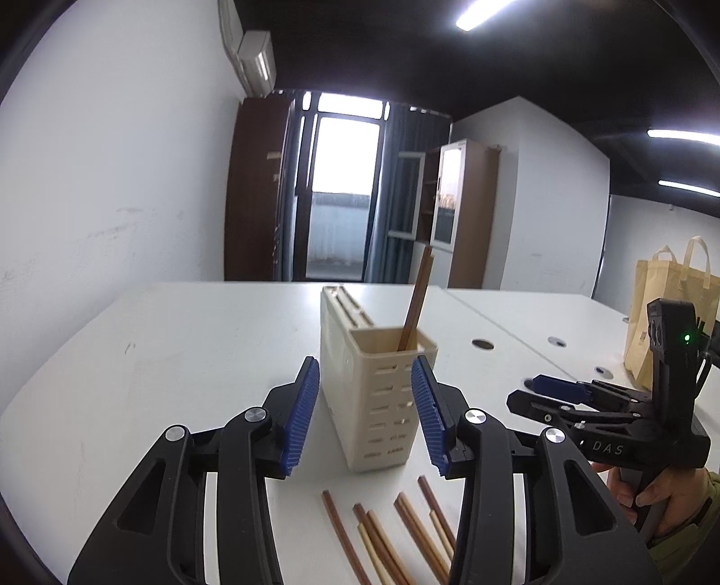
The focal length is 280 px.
Need to know the nearer one: the spot at (281, 520) or the spot at (256, 329).
(a) the spot at (256, 329)
(b) the spot at (281, 520)
b
Need to know the nearer one: the spot at (364, 471) or the spot at (315, 114).
(a) the spot at (364, 471)
(b) the spot at (315, 114)
a
Need to know the nearer one: the spot at (495, 115) or the spot at (356, 117).
(a) the spot at (495, 115)
(b) the spot at (356, 117)
a
I want to know how far the spot at (581, 209) is from the camera.
(a) 1.22 m
(b) 3.78 m
(c) 6.67 m
(d) 2.15 m
d
The spot at (581, 209) to the spot at (364, 471), how far?
(a) 13.37 m
(b) 3.18 m
(c) 1.55 m
(d) 6.52 m
b
